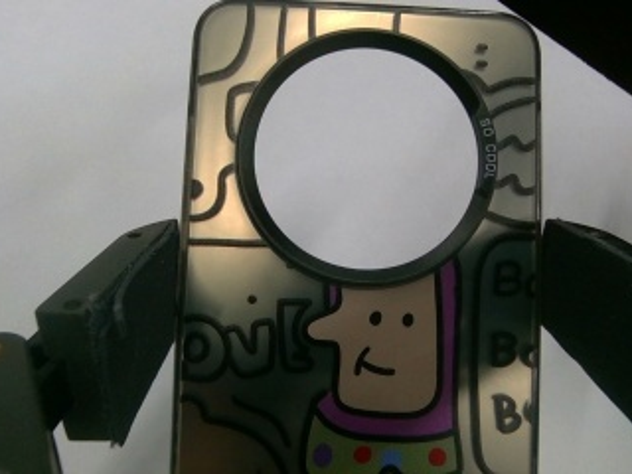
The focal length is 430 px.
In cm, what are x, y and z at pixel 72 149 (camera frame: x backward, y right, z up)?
(-18.2, -10.5, 3.8)

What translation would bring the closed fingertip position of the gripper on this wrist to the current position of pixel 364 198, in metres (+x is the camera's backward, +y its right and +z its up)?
(-0.111, 0.016, 0.027)

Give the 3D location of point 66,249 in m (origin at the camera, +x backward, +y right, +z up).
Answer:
(-0.162, -0.096, -0.005)

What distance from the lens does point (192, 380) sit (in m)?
0.085

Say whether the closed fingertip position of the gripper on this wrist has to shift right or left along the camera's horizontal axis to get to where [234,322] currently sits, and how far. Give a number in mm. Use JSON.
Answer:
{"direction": "left", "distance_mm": 26}

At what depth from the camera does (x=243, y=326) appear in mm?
85

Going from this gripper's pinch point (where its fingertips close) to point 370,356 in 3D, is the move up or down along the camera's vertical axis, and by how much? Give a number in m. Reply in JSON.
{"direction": "down", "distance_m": 0.017}

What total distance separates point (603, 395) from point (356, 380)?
0.196 metres

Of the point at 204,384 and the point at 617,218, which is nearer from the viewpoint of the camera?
the point at 204,384

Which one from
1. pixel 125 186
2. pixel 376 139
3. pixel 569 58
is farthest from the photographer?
pixel 569 58

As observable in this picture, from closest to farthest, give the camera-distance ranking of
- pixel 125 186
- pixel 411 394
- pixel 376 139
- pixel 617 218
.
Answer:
1. pixel 411 394
2. pixel 125 186
3. pixel 376 139
4. pixel 617 218

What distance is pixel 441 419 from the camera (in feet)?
0.276

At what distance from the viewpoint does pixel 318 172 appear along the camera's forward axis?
0.727 feet

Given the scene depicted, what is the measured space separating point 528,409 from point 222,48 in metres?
0.096

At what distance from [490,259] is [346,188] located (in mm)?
143

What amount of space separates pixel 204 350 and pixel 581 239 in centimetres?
7.4

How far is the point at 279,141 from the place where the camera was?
0.730 ft

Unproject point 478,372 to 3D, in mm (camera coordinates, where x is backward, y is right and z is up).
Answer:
(-84, 32, -27)

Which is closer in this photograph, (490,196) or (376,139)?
(490,196)

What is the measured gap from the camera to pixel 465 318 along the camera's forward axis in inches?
3.30

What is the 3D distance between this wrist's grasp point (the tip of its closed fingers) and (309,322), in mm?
31

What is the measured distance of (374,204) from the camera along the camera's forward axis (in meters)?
0.224

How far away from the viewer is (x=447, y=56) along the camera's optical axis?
0.294 ft

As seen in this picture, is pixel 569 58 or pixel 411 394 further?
pixel 569 58

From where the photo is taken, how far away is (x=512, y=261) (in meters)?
0.084

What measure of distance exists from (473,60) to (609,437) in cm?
20.6
